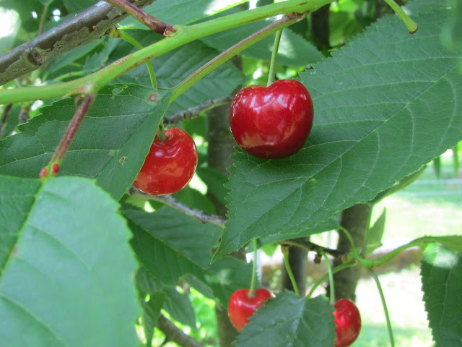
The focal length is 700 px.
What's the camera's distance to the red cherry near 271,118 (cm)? Roughly 18.1 centimetres.
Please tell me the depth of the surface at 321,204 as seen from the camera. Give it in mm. Roughly 181 millimetres.
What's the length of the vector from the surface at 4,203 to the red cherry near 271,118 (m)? Roughly 0.069 metres.
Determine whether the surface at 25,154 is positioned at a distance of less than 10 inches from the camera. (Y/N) Y.
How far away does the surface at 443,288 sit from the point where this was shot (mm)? Roughly 239 millimetres.
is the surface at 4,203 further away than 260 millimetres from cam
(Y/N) N.
